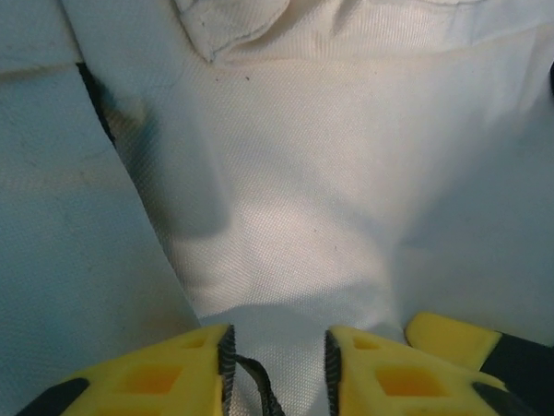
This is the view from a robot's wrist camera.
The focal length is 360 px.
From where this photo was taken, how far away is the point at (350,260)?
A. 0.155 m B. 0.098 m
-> A
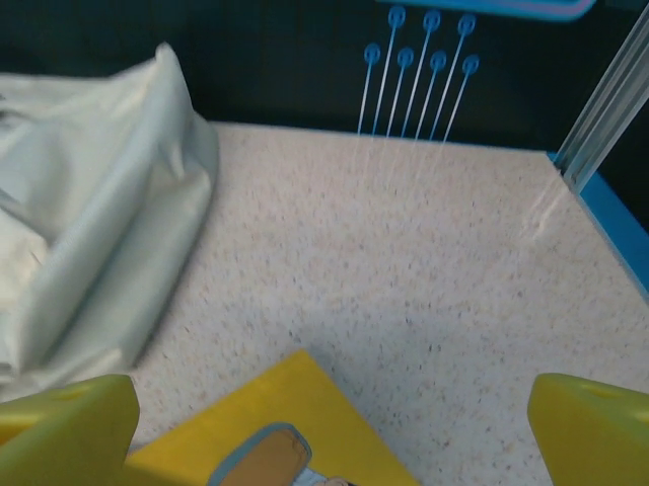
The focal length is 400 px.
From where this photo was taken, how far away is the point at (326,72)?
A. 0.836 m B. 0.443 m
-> B
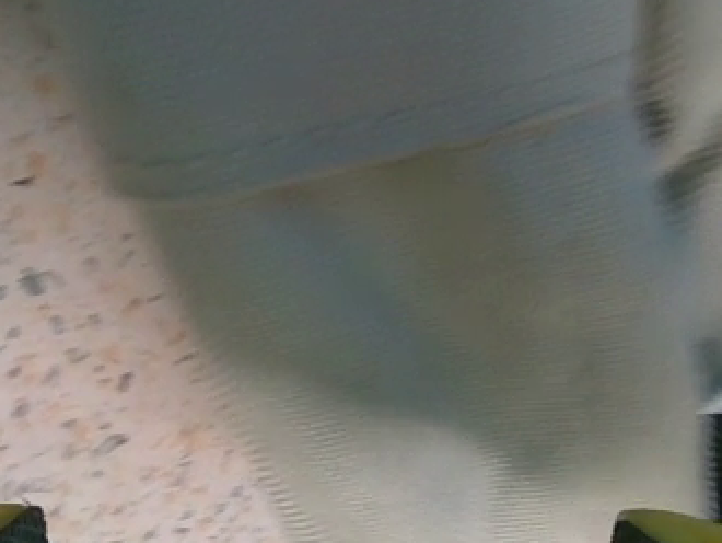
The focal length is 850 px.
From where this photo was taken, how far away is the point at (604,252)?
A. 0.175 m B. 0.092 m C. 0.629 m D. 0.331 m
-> B
